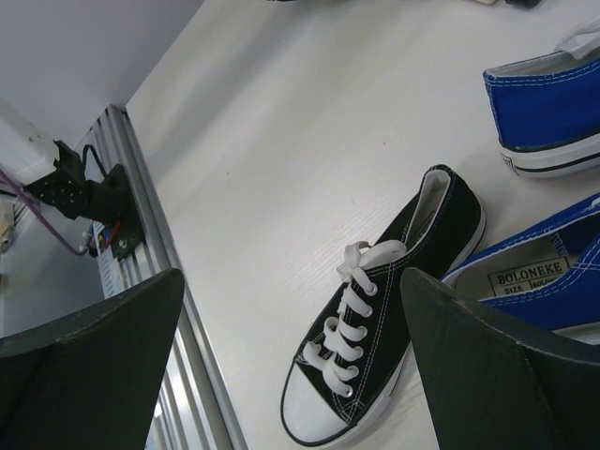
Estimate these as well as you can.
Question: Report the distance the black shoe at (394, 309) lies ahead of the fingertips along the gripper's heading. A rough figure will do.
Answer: About 0.05 meters along the axis.

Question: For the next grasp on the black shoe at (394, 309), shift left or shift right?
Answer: I'd say right.

